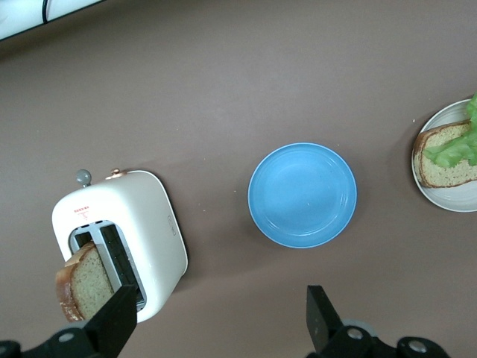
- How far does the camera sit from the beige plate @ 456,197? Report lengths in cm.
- Roughly 52.7 centimetres.
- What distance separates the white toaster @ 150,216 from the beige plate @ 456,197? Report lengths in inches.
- Roughly 21.6 inches.
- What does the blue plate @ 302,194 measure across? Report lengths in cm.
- Roughly 20.1 centimetres.
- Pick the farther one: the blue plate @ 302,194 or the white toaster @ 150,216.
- The blue plate.
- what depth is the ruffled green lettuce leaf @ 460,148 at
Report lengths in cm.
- Roughly 48.2 centimetres.
